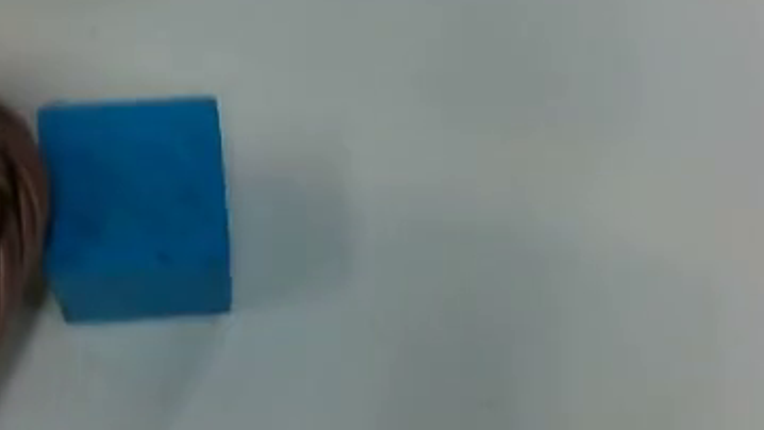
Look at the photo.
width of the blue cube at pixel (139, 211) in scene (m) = 0.047
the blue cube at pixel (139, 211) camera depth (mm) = 347
